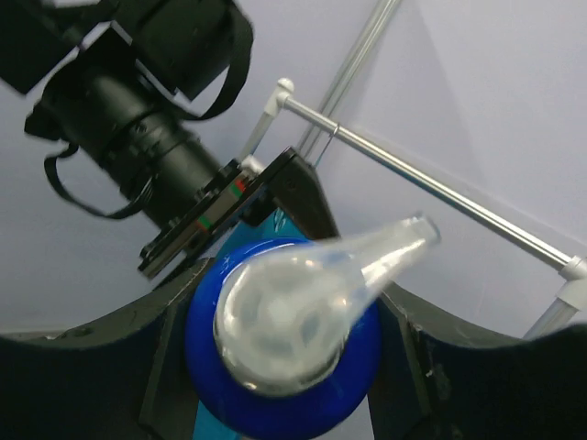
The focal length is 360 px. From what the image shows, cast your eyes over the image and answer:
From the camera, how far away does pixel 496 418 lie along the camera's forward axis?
49mm

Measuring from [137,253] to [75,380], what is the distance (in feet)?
2.409

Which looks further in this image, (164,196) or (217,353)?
(164,196)

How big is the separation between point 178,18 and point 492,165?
23.22 inches

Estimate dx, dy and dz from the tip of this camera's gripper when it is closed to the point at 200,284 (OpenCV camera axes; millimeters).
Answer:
(-23, -1, -46)

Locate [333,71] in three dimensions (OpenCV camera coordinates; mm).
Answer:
(101, -343, 807)

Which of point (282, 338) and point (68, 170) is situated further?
point (68, 170)

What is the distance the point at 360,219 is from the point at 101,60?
59.0cm

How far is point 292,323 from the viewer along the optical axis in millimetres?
88

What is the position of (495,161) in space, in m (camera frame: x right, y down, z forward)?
(0.356, -0.107, 0.613)

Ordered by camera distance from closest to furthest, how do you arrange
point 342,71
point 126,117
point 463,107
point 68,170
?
point 126,117 → point 68,170 → point 463,107 → point 342,71

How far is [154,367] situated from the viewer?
0.080m

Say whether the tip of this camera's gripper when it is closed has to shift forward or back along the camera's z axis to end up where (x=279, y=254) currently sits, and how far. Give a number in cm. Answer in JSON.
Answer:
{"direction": "back", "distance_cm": 4.9}

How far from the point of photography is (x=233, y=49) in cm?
21.1

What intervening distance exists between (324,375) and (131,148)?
166mm

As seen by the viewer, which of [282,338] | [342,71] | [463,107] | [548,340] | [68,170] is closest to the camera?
[548,340]

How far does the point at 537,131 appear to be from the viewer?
23.04 inches

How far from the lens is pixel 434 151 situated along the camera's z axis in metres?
0.679

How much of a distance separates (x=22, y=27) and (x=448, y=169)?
0.646m

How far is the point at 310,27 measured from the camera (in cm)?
72.0

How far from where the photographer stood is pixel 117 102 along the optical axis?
19.7 centimetres

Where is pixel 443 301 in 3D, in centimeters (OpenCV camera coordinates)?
(26.5, 13.2, 61.4)

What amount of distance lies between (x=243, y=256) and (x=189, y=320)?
2.3 centimetres

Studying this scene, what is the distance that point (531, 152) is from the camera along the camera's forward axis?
0.584 metres

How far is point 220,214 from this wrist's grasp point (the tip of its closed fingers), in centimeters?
4.8

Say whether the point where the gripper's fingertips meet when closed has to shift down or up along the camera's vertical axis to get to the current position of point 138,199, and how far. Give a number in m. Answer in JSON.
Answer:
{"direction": "up", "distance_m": 0.032}

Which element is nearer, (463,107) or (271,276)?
(271,276)
